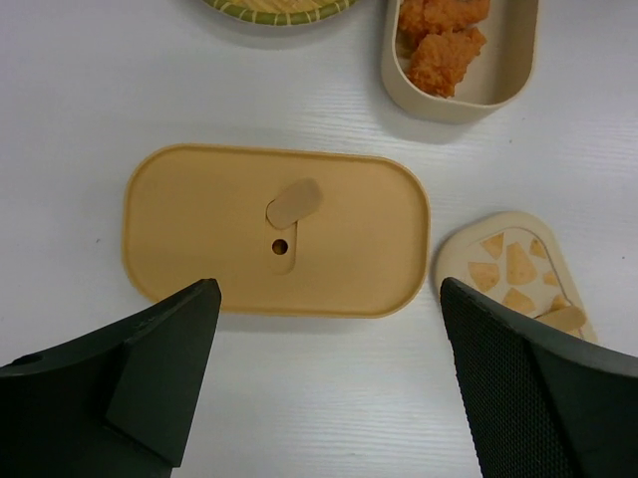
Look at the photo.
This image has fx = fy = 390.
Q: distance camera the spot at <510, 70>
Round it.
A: 11in
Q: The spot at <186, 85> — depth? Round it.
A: 11in
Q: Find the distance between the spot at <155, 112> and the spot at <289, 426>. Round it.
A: 10in
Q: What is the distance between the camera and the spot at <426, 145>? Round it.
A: 12in
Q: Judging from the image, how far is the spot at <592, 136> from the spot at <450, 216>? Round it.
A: 5in
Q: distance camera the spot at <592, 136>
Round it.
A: 12in
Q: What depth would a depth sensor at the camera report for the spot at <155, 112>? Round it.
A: 11in
